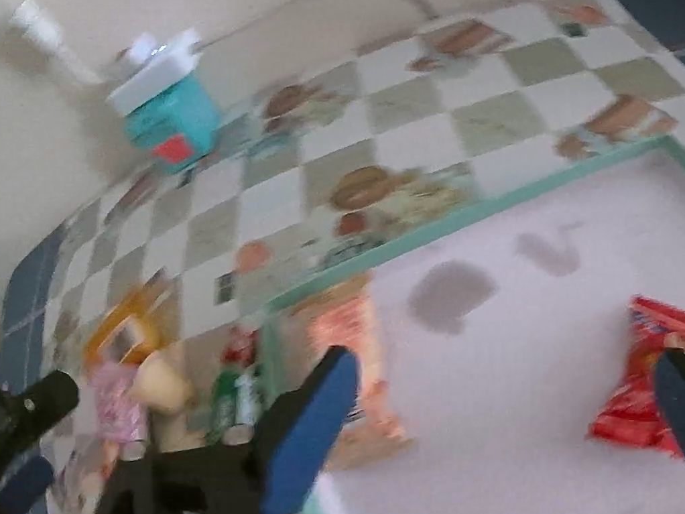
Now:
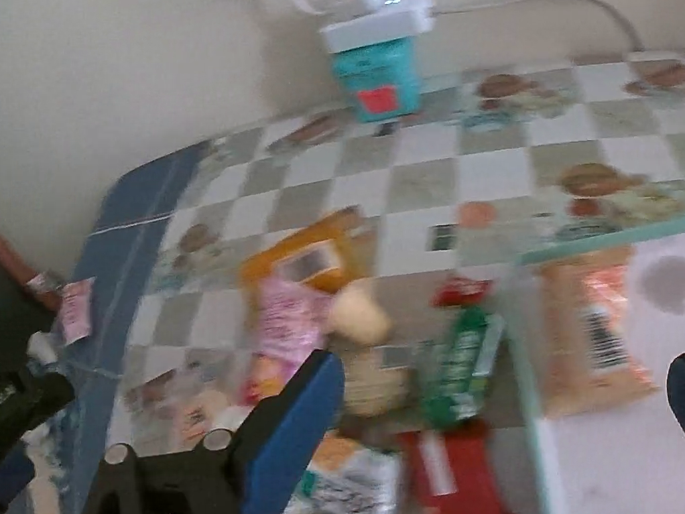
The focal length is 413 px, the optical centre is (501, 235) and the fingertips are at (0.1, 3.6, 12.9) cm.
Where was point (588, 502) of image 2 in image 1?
out of view
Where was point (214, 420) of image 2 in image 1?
[87, 504]
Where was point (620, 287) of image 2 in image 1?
[357, 324]
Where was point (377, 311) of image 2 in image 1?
[174, 379]
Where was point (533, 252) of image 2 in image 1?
[285, 294]
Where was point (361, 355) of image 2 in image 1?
[173, 424]
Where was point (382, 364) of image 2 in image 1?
[186, 432]
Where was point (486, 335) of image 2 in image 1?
[238, 398]
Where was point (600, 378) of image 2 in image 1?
[348, 433]
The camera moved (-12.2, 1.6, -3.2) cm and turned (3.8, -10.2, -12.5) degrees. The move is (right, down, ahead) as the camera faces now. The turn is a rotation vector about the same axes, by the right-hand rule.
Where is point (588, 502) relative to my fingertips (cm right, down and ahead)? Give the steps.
Same point in image 1: out of view, so can't triangulate
Depth by eye ≈ 20.1 cm
Right of the camera ≈ 5.0 cm
Down from the camera ≈ 15.6 cm
Offset = (right, down, depth) − fingertips = (5.0, 15.6, 20.1) − (0.1, 3.6, 12.9) = (4.9, 12.0, 7.2) cm
Between the fingers? no
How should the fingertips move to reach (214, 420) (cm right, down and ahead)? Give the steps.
Same point in image 1: (87, 504)
Lens distortion: too large to triangulate
Depth by eye ≈ 21.0 cm
Right of the camera ≈ -19.6 cm
Down from the camera ≈ 12.6 cm
Offset = (right, down, depth) − fingertips = (-19.6, 12.6, 21.0) − (0.1, 3.6, 12.9) = (-19.7, 9.0, 8.1) cm
Between the fingers? no
